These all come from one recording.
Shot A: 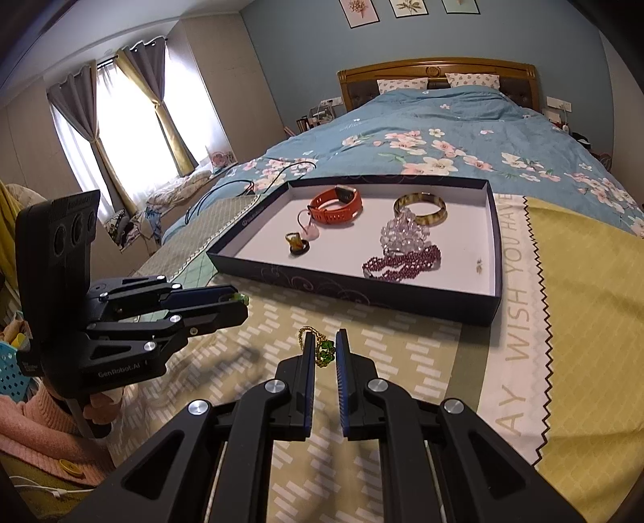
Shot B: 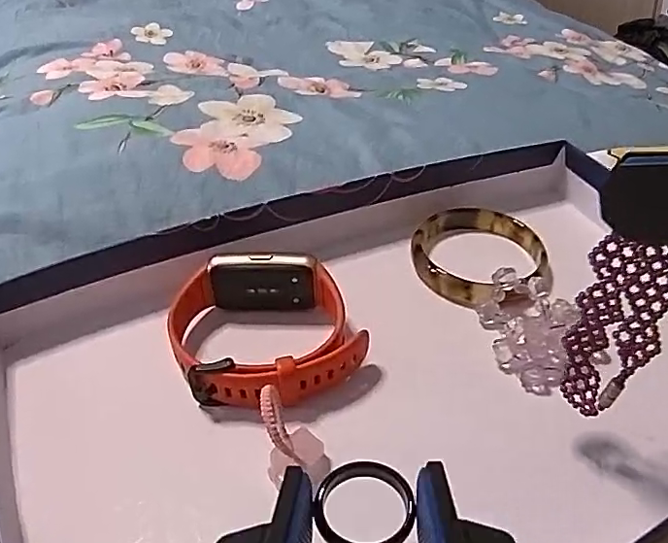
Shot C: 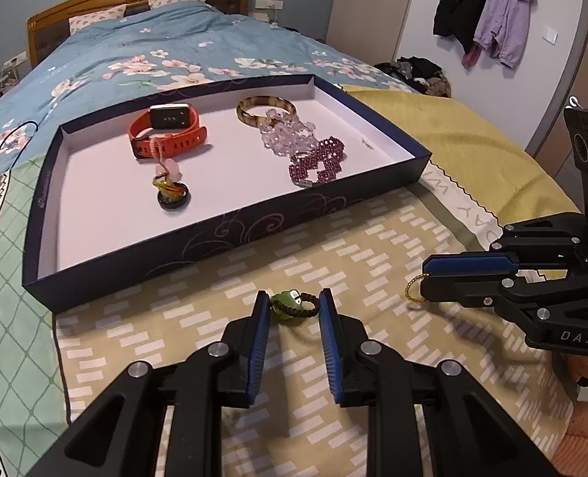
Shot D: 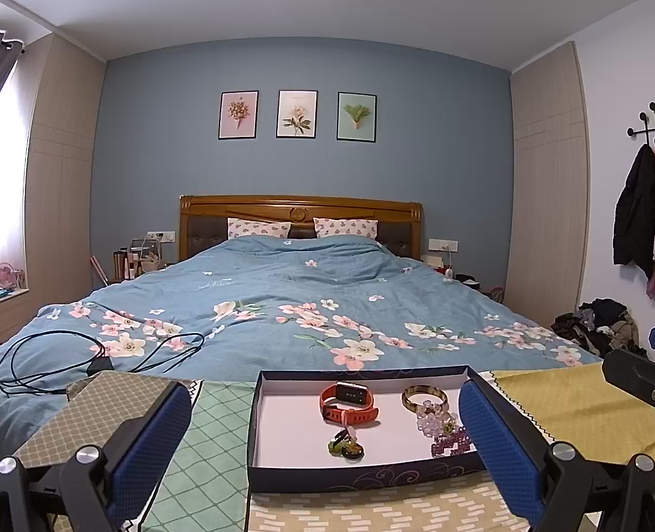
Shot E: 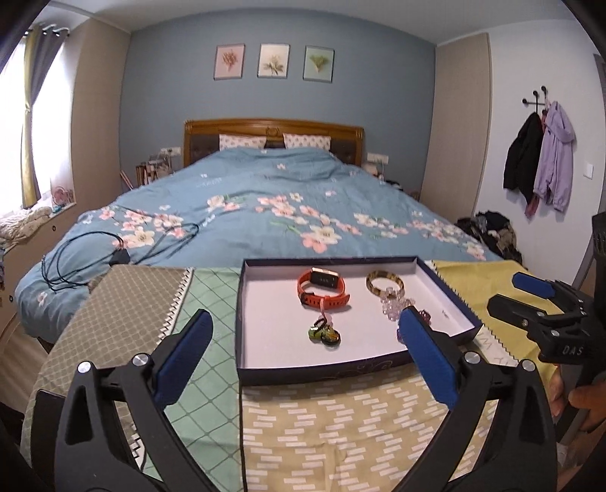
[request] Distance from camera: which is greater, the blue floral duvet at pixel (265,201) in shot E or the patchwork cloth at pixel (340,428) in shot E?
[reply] The blue floral duvet.
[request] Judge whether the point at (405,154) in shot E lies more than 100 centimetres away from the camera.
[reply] Yes.
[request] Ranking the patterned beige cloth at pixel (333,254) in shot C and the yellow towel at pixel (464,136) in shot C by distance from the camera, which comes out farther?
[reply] The yellow towel.
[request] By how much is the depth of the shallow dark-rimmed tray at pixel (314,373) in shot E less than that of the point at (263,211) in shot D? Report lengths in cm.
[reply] 217.0 centimetres.
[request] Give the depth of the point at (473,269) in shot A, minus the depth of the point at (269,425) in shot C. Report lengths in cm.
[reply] 8.9 centimetres.
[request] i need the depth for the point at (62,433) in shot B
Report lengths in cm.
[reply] 19.4 centimetres.
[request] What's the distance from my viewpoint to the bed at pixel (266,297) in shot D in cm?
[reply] 102.3 centimetres.
